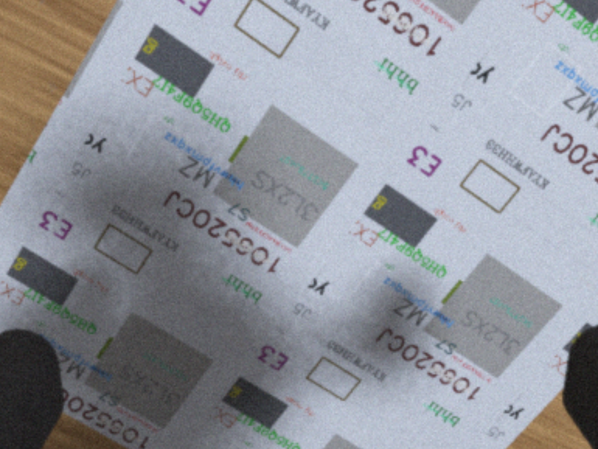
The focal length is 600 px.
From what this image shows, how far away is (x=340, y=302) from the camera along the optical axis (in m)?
0.22

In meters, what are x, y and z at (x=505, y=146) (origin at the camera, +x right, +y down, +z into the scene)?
(0.070, -0.026, 0.202)

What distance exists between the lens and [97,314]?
224 millimetres

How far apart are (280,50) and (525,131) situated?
0.09 m

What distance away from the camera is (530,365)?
0.751 ft

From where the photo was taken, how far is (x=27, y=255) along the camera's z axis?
0.713 feet

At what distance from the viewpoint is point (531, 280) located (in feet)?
0.71

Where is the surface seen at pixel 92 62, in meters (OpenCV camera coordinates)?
(-0.067, -0.053, 0.195)

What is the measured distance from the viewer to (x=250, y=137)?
7.98 inches

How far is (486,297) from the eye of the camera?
8.67 inches

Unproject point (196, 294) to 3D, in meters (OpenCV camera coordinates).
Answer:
(-0.037, 0.026, 0.221)

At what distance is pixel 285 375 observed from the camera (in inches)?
9.11

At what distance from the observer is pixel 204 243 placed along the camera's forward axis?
0.21m

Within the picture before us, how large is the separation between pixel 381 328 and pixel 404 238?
0.119 feet

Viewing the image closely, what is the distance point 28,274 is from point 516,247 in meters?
0.18
